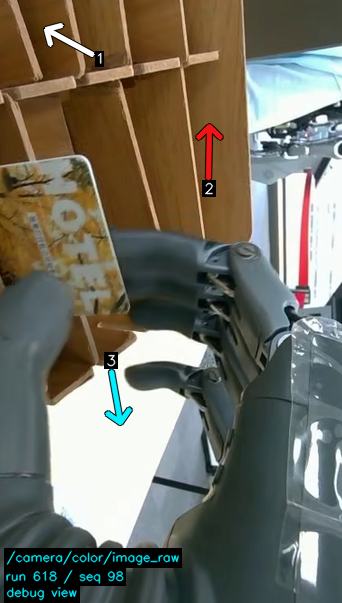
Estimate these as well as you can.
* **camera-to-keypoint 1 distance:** 11.8 centimeters
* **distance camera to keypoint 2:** 18.2 centimeters
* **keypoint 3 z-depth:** 38.3 centimeters
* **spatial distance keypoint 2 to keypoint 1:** 8.7 centimeters
